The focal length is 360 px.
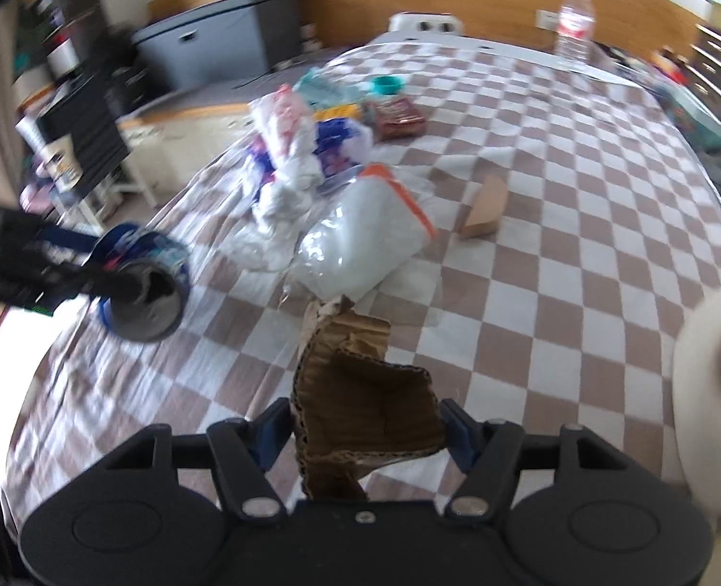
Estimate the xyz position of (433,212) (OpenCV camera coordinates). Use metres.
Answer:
(0.063, -0.071, 0.299)

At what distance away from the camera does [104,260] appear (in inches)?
7.90

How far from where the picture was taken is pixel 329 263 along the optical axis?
247 mm

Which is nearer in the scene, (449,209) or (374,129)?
(449,209)

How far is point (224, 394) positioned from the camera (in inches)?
8.45

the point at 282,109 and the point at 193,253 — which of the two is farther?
the point at 193,253

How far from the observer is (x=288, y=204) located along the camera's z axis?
0.823ft

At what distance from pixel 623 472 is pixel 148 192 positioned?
197.5 cm

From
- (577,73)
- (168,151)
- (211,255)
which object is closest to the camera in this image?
(211,255)

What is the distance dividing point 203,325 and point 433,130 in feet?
1.080

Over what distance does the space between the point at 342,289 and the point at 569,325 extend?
0.540 ft

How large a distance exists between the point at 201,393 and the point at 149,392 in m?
0.046

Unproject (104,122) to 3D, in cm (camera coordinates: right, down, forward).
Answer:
(-112.2, -77.1, 113.1)

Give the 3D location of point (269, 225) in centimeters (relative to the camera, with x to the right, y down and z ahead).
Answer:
(-6.9, -5.1, 26.1)

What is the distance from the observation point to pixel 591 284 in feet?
0.792

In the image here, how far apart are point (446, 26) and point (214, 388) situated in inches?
46.14

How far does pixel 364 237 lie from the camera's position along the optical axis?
9.62 inches

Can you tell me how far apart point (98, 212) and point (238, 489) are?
2203mm

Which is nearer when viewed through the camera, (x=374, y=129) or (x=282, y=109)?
(x=282, y=109)

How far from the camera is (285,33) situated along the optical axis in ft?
3.883

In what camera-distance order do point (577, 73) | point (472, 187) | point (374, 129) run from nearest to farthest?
point (472, 187)
point (374, 129)
point (577, 73)

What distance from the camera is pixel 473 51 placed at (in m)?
0.546

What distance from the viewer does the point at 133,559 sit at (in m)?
0.034
